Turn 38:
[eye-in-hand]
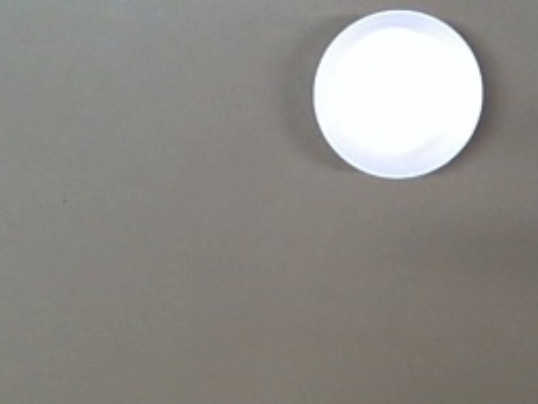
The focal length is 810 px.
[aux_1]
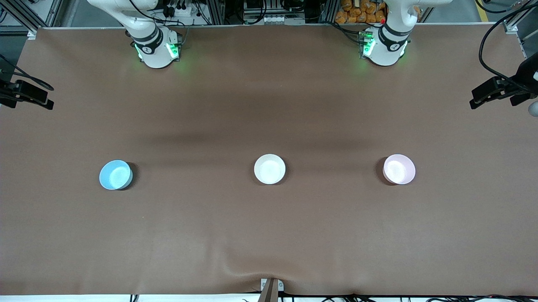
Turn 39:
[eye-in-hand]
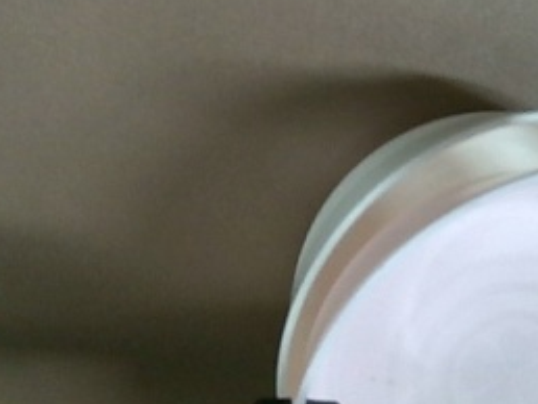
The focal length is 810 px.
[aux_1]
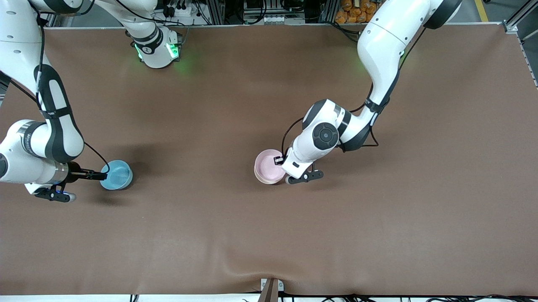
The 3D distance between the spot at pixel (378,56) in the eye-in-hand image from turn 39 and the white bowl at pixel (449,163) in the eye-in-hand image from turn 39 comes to 33 millimetres.
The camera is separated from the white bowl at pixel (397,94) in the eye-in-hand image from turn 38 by 603 millimetres.
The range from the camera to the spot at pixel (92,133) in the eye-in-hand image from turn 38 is 641 millimetres.
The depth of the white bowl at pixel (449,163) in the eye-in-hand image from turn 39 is 181 millimetres.
